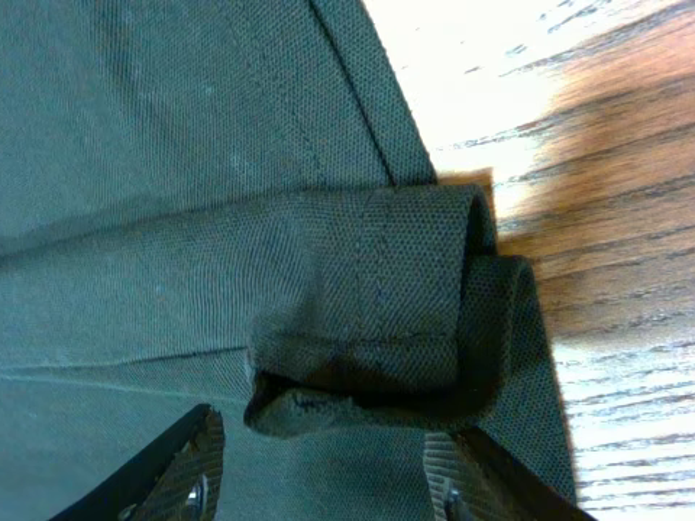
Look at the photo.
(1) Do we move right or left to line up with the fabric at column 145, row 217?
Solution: left
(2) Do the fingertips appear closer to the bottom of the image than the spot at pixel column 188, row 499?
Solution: no
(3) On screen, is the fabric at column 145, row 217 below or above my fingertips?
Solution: above
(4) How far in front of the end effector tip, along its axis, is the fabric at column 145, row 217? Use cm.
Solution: about 5.3 cm
